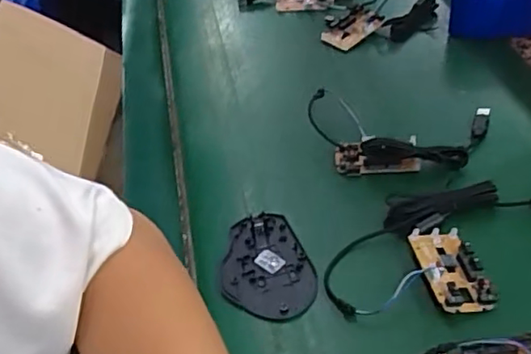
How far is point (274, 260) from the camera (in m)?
0.48
